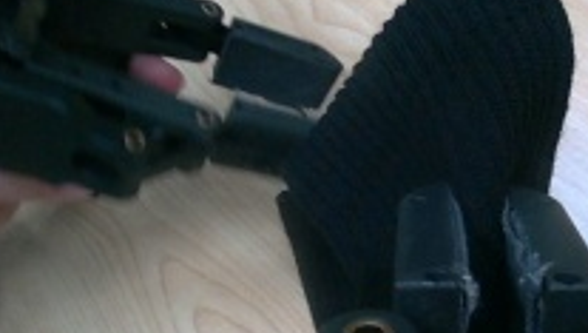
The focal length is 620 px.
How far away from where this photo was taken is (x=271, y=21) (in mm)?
304

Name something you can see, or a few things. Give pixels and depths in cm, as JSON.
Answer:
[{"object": "cloth", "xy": [453, 69], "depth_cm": 11.0}]

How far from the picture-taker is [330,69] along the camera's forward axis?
22.0 cm

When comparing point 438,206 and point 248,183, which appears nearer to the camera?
point 438,206

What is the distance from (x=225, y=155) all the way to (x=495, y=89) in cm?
10.1

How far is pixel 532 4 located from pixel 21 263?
23.1 cm

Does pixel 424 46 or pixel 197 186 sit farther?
pixel 197 186

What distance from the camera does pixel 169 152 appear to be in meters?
0.175

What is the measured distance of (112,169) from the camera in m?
0.167

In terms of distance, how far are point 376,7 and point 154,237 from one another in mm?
139

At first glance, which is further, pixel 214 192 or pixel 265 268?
pixel 214 192

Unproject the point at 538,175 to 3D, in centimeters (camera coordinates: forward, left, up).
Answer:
(11.1, -4.6, -0.1)

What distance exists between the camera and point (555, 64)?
0.357 feet

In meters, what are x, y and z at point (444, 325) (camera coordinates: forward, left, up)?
(0.074, -0.019, -0.020)

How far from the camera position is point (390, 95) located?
0.377 feet

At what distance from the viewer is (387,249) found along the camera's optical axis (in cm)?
10.8

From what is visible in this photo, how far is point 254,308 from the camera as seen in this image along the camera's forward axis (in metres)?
0.221

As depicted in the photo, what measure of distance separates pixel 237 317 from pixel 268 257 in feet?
0.079
